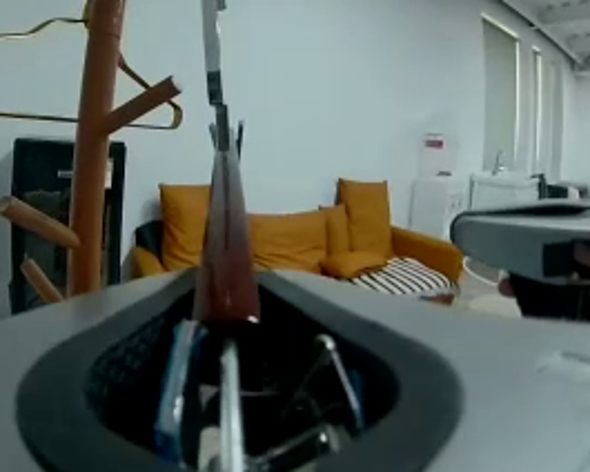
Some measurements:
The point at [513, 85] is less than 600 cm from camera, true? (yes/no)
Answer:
Yes
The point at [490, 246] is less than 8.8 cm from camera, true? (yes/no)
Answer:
No
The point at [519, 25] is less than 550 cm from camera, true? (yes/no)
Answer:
Yes
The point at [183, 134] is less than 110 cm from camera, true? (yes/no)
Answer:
No
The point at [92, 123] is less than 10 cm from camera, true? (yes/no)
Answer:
No
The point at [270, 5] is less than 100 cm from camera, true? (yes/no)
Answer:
No
